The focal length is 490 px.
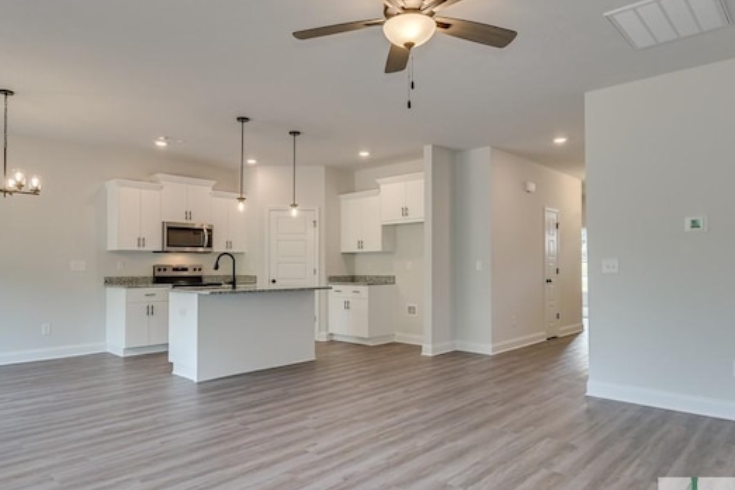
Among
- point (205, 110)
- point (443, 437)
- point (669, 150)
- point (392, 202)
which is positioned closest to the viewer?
point (443, 437)

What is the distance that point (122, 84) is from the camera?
4.13 m

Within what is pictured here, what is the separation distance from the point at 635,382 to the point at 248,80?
4.12 m

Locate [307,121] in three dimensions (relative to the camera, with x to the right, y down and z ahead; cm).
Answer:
(-66, -134, 532)

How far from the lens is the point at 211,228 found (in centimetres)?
716

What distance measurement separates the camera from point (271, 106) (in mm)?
4771

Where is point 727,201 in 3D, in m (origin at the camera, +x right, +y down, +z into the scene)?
(2.74, -0.33, 3.85)

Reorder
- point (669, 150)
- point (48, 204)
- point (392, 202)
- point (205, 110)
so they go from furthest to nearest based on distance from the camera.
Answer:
point (392, 202)
point (48, 204)
point (205, 110)
point (669, 150)

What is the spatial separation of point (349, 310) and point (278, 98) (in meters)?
3.65

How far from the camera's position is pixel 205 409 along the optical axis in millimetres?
3945

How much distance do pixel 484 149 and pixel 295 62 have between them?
11.6 feet

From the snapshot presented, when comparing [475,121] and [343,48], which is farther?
[475,121]

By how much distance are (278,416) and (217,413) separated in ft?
1.63

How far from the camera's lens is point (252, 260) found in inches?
303

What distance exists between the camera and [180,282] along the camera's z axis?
707cm

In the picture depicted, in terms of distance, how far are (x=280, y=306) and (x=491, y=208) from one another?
3003mm

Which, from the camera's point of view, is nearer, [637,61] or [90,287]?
[637,61]

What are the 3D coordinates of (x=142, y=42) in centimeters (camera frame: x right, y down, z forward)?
(-155, -140, 335)

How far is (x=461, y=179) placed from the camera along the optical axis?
22.4 feet

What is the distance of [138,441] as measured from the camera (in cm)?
325

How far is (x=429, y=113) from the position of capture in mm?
5049

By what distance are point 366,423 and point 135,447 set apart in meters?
1.56

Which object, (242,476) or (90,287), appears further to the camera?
(90,287)
